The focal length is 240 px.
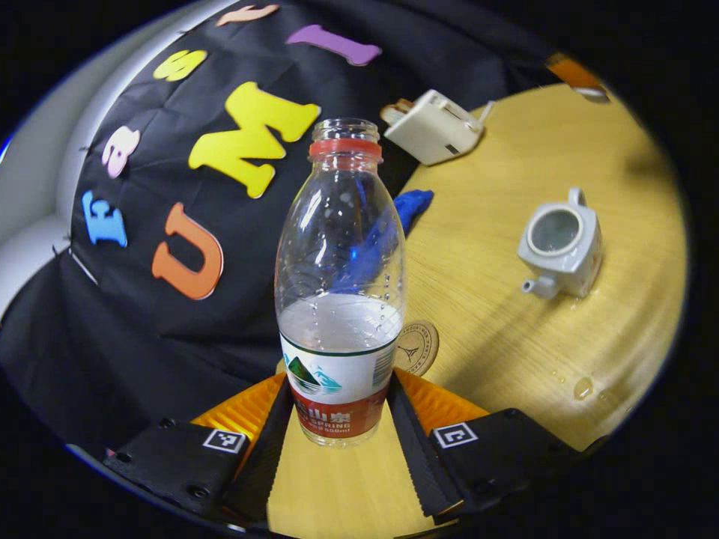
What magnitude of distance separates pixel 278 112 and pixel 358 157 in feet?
2.082

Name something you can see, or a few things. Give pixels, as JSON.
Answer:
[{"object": "coaster", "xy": [419, 346]}, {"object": "uncapped water bottle", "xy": [340, 285]}, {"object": "tabletop", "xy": [537, 225]}]

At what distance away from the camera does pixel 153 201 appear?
532 millimetres

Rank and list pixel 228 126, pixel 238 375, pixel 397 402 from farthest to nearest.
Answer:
pixel 238 375, pixel 228 126, pixel 397 402

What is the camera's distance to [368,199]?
0.301ft

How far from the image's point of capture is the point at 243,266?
625mm

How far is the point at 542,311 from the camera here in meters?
0.171

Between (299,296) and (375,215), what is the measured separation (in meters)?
0.047

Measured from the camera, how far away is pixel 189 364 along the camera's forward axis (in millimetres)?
629

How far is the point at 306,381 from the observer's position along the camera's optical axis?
99 millimetres

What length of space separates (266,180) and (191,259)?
0.356 meters

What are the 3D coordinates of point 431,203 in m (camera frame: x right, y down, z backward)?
(0.153, -0.159, -0.474)

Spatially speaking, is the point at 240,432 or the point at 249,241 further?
the point at 249,241

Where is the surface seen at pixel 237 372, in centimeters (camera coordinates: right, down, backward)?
(-44.5, 43.4, -72.8)

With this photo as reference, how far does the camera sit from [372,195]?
0.093 m

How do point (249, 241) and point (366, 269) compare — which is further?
point (249, 241)

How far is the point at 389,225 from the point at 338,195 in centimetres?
2.5

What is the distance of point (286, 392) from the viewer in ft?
0.363
